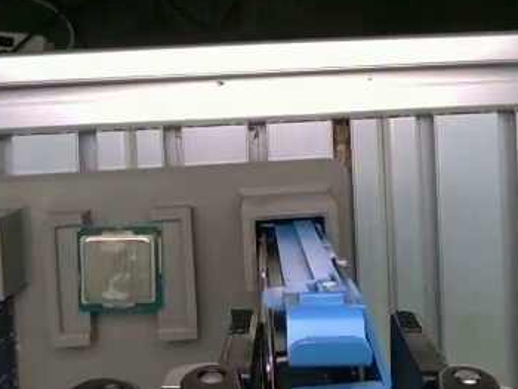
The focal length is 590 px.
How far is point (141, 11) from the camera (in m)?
1.10
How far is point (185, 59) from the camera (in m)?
0.28
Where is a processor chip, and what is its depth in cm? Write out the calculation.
Pixel: (119, 258)
Edges: (118, 228), (121, 311)
Apparent size = sqrt((121 - 118)**2 + (311 - 228)**2) = 83 px
True size ~ 3.7 cm
Depth = focal length * true size / apparent size = 590 * 3.7 / 83 = 26.3 cm
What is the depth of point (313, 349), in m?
0.12
